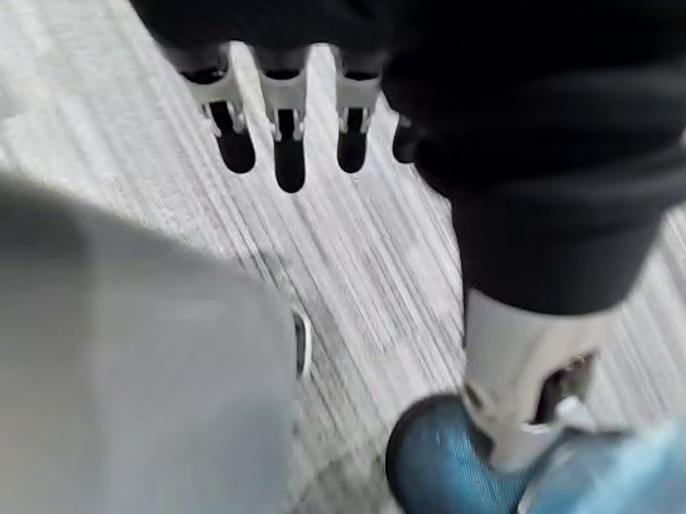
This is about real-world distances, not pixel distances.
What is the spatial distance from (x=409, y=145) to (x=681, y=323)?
78.8 cm

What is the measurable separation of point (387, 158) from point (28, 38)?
450 millimetres

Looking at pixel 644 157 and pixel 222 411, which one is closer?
pixel 644 157

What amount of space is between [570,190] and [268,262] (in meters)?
0.440

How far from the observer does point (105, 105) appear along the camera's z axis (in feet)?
1.410

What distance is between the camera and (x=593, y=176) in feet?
0.156

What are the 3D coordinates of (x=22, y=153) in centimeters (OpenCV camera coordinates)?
(-34.7, -11.2, 39.9)

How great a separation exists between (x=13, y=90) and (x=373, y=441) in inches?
23.00

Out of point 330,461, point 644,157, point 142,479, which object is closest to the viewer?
point 644,157

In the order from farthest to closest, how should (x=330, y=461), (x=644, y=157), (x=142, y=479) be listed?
1. (x=330, y=461)
2. (x=142, y=479)
3. (x=644, y=157)

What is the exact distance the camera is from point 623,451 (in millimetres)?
301

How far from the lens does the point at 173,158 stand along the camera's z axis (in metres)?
0.448

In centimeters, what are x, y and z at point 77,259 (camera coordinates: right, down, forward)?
(-6.5, 0.1, 9.1)

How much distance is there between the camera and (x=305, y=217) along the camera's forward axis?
0.493 meters

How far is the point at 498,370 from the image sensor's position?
0.066 meters

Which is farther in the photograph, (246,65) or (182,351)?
(246,65)

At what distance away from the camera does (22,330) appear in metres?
0.076

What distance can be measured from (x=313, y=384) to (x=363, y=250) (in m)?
0.182

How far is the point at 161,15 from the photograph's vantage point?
7.2cm

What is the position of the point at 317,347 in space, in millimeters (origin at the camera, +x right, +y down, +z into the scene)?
(-32, 114, 479)

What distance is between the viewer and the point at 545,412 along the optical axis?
2.69 inches

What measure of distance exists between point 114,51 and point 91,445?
50.2 centimetres

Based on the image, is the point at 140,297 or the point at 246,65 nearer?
the point at 140,297
